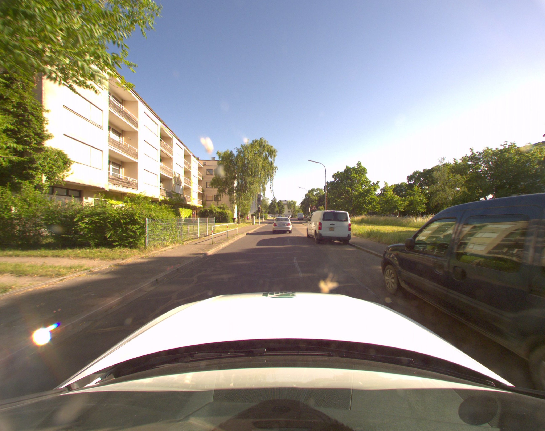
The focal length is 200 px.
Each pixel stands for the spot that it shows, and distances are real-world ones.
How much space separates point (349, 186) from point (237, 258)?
136ft

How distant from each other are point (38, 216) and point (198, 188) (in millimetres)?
33855

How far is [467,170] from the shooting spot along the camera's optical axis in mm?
31975

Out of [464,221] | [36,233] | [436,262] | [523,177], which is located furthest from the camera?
[523,177]

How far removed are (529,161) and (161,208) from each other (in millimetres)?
40944

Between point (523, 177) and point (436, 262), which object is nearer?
point (436, 262)

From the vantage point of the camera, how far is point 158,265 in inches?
248

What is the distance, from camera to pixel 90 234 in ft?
25.2

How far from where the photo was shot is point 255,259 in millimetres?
7240

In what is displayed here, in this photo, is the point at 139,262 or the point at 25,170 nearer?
the point at 139,262

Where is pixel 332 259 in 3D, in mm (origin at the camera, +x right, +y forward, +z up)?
(1979, 7131, -1563)

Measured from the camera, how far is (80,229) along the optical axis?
7616 mm

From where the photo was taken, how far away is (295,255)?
25.6 feet

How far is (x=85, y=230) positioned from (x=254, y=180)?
21.3m

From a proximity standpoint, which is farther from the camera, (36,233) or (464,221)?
(36,233)

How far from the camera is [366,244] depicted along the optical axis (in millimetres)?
10630

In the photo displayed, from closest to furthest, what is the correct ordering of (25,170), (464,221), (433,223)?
1. (464,221)
2. (433,223)
3. (25,170)

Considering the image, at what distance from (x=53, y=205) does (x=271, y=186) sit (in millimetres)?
25168

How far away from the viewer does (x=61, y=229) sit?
25.2 feet

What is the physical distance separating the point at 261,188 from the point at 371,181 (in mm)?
27650

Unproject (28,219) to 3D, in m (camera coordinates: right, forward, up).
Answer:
(-9.31, 7.65, -0.21)

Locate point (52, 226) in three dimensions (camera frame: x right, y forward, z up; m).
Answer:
(-8.31, 7.56, -0.44)

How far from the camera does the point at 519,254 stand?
1.82 metres
